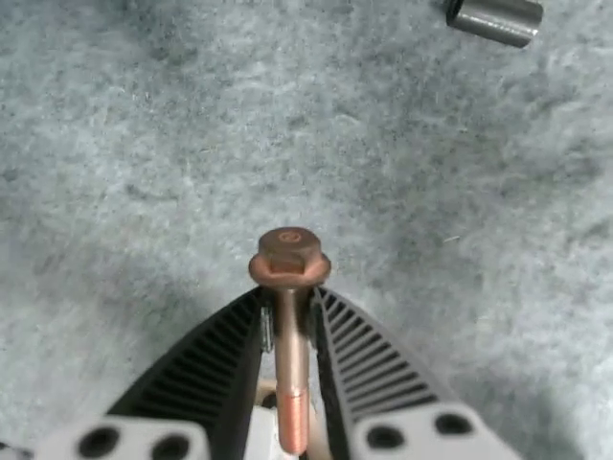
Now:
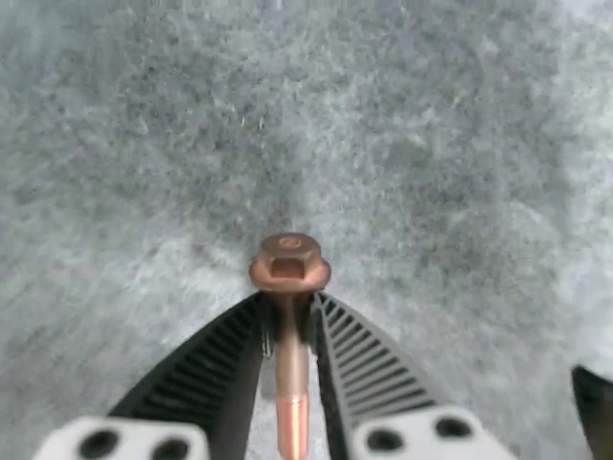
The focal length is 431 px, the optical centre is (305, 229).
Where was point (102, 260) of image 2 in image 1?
[72, 207]
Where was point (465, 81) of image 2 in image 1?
[284, 32]
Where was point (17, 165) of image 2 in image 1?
out of view
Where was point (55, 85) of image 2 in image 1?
[4, 97]
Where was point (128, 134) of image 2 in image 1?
[61, 120]
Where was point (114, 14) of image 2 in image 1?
[26, 38]
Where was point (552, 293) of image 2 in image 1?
[381, 175]
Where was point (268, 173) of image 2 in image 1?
[162, 128]
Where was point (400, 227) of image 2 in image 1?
[264, 149]
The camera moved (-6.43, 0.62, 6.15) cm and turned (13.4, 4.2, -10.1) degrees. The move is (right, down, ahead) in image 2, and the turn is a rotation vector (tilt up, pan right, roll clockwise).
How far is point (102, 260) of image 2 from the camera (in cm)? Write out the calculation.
Match in image 1: (72, 207)
Lens distortion: small
With the camera's turn undone = (72, 207) rotated by (-13.4, -4.2, 10.1) degrees = (27, 264)
Parallax in x = 27 − 102 = -75 px
Pixels from centre = 27 − 305 = -278 px
Depth = (focal length × move right − pixels from centre × move ahead) / parallax = (431 × (-6.43) − (-278) × 6.15) / (-75) = (-2771.33 − (-1709.7)) / (-75) = -1061.63 / (-75) = 14.2 cm
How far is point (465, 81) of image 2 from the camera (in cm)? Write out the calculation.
Match in image 1: (284, 32)
Lens distortion: small
With the camera's turn undone = (284, 32) rotated by (-13.4, -4.2, 10.1) degrees = (279, 140)
Parallax in x = 279 − 465 = -186 px
Pixels from centre = 279 − 305 = -26 px
Depth = (focal length × move right − pixels from centre × move ahead) / parallax = (431 × (-6.43) − (-26) × 6.15) / (-186) = (-2771.33 − (-159.9)) / (-186) = -2611.43 / (-186) = 14.0 cm
